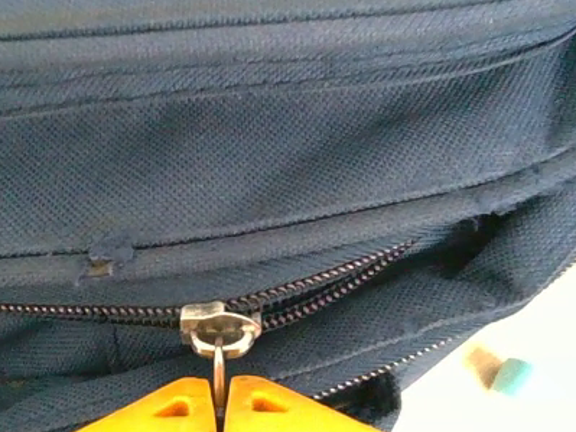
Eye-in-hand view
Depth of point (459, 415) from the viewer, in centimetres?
approx. 20.2 centimetres
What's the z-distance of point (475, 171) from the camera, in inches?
approx. 4.6 inches
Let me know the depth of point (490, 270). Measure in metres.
approx. 0.132 metres
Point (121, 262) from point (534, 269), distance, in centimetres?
approx. 9.0 centimetres
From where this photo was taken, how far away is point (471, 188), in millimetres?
approx. 120 millimetres
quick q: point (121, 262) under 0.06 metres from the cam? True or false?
false
